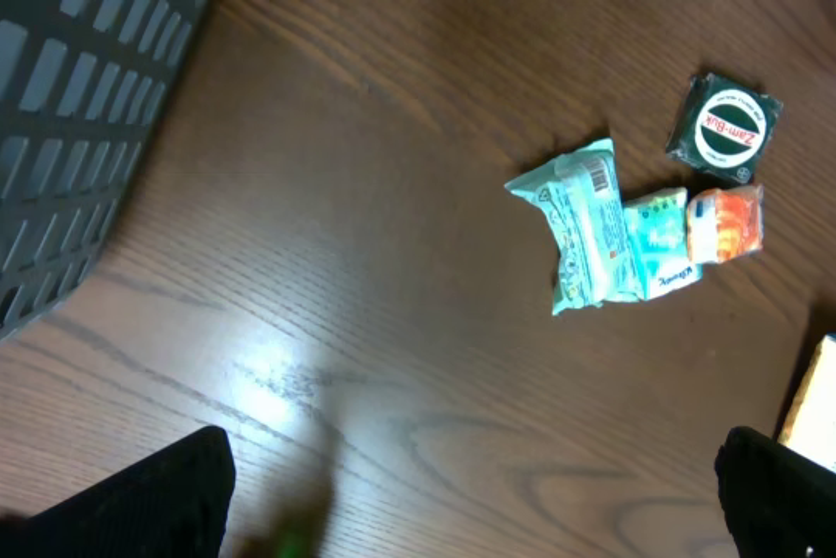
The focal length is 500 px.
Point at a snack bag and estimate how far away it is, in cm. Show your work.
Pixel: (723, 210)
Opposite edges: (725, 191), (725, 261)
Span in pixels = 261 - 191 = 70 px
Physical span ≈ 5.1 cm
Distance = focal length * physical span / span in pixels = 500 * 5.1 / 70 = 36.4 cm
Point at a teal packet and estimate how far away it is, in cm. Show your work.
Pixel: (568, 186)
Opposite edges: (558, 156), (585, 306)
Span in pixels = sqrt((585 - 558)^2 + (306 - 156)^2) = 152 px
Physical span ≈ 10.8 cm
Distance = focal length * physical span / span in pixels = 500 * 10.8 / 152 = 35.5 cm
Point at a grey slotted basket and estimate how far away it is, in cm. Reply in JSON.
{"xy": [76, 59], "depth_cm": 20.0}
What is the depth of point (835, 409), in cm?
44.3
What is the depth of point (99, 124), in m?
0.24
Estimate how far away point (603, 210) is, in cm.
35.6
